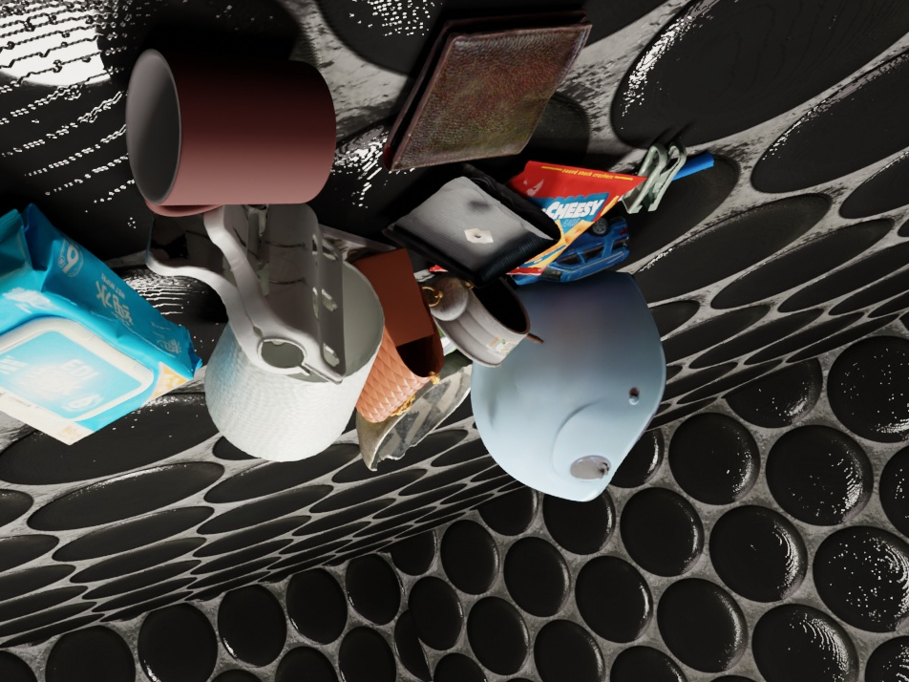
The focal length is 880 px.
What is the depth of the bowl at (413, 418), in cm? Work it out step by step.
Opposite edges: (359, 448), (471, 374)
Physical span ≈ 15.6 cm
Span in pixels = √((471 - 359)² + (448 - 374)²) = 134 px
Depth = focal length × physical span / span in pixels = 880 × 15.6 / 134 = 102.4 cm
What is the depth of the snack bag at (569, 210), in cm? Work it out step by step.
Opposite edges: (509, 274), (623, 174)
Physical span ≈ 12.6 cm
Span in pixels = √((623 - 509)² + (274 - 174)²) = 152 px
Depth = focal length × physical span / span in pixels = 880 × 12.6 / 152 = 72.9 cm
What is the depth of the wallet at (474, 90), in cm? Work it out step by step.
Opposite edges: (383, 165), (584, 14)
Physical span ≈ 15.3 cm
Span in pixels = √((584 - 383)² + (165 - 14)²) = 251 px
Depth = focal length × physical span / span in pixels = 880 × 15.3 / 251 = 53.6 cm
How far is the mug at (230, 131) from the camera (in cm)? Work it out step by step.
Opposite edges: (126, 131), (335, 131)
Physical span ≈ 10.8 cm
Span in pixels = 335 - 126 = 209 px
Depth = focal length × physical span / span in pixels = 880 × 10.8 / 209 = 45.5 cm
